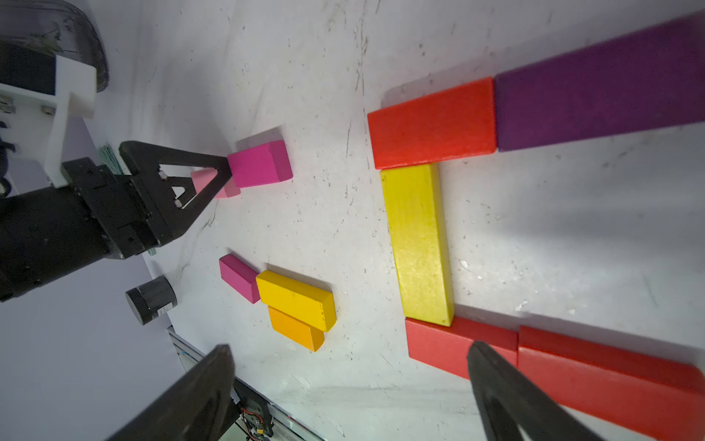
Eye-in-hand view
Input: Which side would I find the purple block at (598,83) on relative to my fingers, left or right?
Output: With respect to the fingers, the purple block at (598,83) is located on the right.
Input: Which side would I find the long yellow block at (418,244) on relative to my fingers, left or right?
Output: With respect to the fingers, the long yellow block at (418,244) is located on the right.
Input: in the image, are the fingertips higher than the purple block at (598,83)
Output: No.
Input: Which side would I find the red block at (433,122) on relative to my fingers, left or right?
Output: With respect to the fingers, the red block at (433,122) is located on the right.
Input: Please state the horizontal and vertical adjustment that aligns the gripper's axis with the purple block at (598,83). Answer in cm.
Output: The sideways and vertical offset from the gripper's axis to the purple block at (598,83) is 8 centimeters to the right and 9 centimeters up.
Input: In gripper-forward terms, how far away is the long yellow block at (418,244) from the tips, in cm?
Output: The forward offset of the long yellow block at (418,244) from the gripper's fingertips along the approach axis is 6 centimeters.
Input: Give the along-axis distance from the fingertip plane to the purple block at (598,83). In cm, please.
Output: Along the gripper's pointing direction, the purple block at (598,83) lies ahead of the fingertips by 3 centimeters.
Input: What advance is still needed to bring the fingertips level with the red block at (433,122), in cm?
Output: The axial distance from the jaws to the red block at (433,122) is 6 centimeters.
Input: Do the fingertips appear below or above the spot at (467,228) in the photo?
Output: In the photo, the fingertips are below the spot at (467,228).
